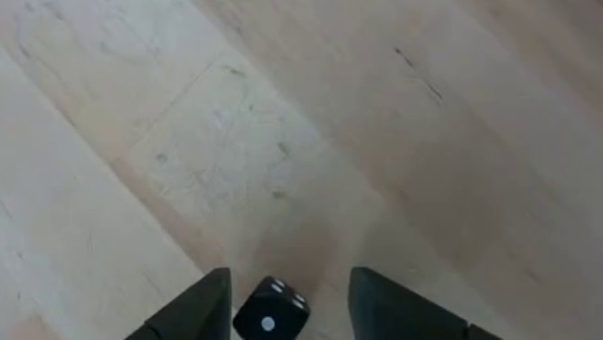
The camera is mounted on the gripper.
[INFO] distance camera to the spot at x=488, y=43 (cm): 11.1
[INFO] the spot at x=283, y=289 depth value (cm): 10.8
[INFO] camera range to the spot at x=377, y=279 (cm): 9.8
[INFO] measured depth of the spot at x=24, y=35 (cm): 11.9
